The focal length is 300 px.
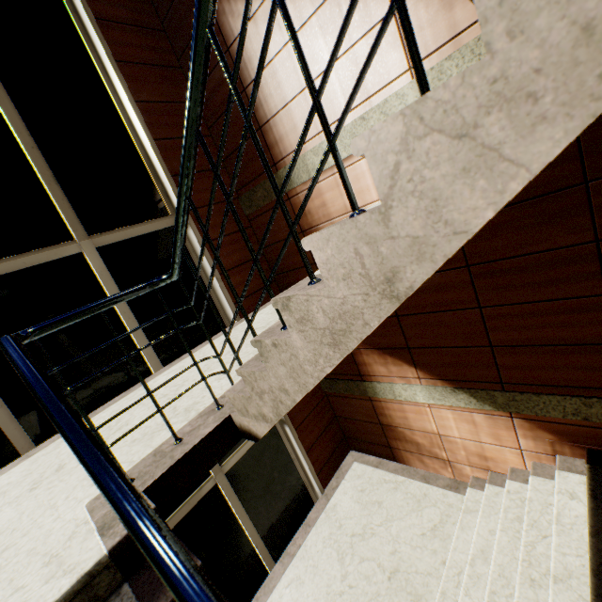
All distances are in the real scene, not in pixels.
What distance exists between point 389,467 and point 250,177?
544 centimetres

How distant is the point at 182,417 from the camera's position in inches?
87.2

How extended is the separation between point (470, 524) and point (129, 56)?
7.57 metres

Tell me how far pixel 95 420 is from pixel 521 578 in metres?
4.30

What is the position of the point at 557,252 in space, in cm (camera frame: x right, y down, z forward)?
(232, -44, 273)

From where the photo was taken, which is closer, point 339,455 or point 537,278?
point 537,278

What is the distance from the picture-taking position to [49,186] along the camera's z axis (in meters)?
3.33

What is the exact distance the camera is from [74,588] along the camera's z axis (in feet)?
3.86

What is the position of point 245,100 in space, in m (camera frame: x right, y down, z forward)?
(-0.76, -2.72, 4.08)

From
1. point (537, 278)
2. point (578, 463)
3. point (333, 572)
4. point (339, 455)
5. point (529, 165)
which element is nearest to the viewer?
point (529, 165)

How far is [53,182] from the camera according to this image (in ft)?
11.0

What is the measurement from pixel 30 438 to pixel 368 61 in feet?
13.5

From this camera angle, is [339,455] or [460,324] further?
[339,455]

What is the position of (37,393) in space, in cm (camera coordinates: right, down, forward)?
(-90, 31, 102)

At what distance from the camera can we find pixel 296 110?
3688mm

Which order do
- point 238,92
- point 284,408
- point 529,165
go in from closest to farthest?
point 529,165 < point 238,92 < point 284,408

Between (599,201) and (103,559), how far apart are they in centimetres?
391

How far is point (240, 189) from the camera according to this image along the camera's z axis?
4.86 metres

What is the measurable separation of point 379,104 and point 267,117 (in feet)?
5.23

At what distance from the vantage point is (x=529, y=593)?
8.83ft

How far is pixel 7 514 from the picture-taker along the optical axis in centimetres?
191

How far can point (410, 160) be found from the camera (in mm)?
670

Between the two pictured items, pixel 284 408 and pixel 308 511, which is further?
pixel 308 511
